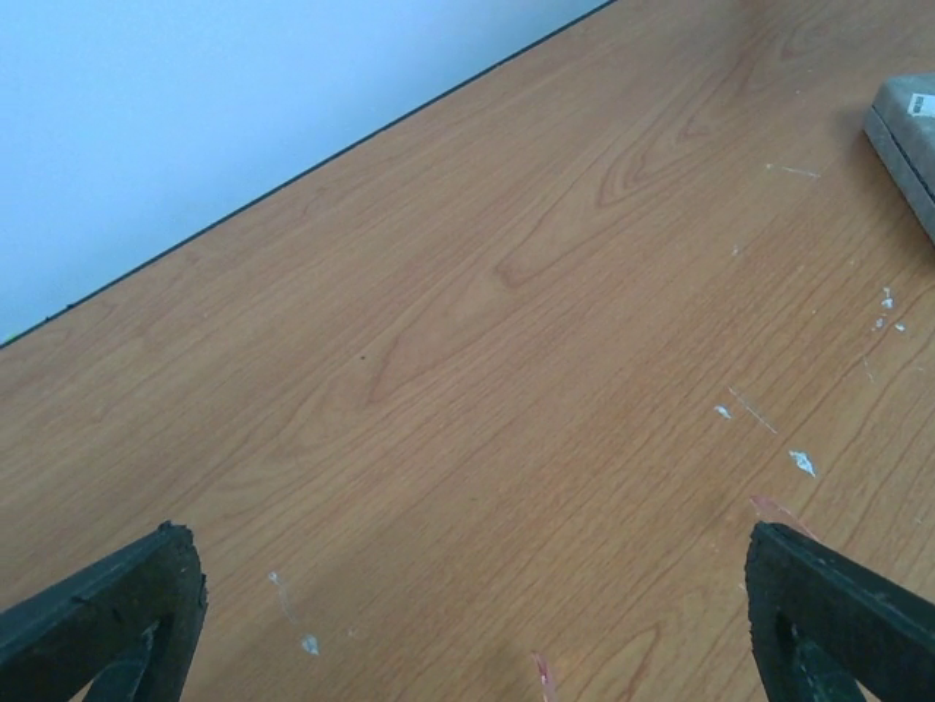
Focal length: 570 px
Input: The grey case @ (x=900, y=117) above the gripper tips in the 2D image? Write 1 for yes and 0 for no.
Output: 1
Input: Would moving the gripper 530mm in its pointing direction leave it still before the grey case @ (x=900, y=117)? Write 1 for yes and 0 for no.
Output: 0
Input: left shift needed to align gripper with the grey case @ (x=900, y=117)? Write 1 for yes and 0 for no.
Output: 0
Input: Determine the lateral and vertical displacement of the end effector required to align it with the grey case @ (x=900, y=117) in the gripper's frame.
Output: right: 259mm, up: 57mm
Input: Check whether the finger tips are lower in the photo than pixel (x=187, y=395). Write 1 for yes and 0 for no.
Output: 1
